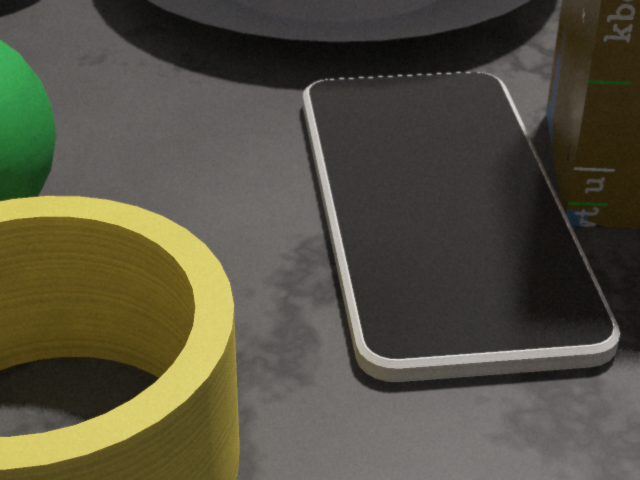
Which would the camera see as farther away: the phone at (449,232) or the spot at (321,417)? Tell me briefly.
The phone at (449,232).
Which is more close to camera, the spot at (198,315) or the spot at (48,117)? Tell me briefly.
The spot at (198,315), I think.
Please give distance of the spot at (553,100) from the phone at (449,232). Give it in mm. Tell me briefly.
Straight line: 81 mm.
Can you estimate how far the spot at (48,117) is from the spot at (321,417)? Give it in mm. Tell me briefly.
122 mm
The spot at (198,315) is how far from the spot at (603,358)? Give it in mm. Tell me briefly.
approx 119 mm
